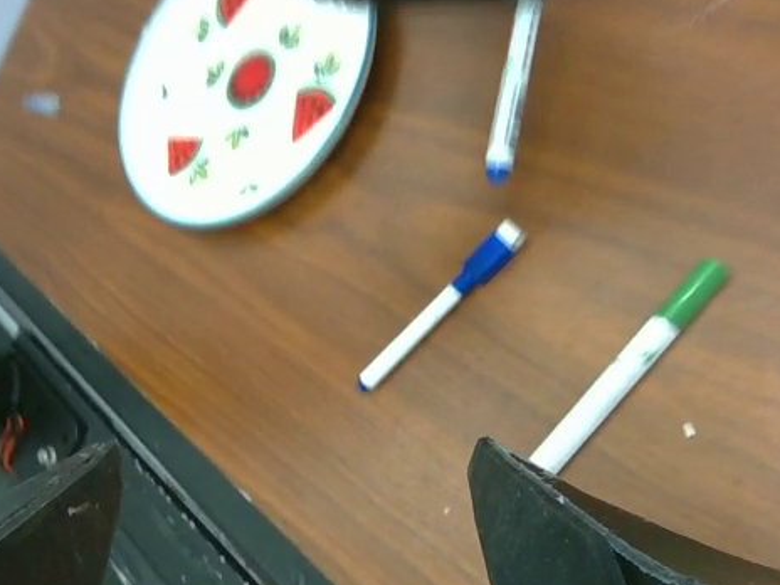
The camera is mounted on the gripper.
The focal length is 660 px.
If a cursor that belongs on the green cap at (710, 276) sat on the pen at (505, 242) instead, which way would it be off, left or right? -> Left
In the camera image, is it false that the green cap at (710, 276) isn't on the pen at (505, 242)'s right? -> Yes
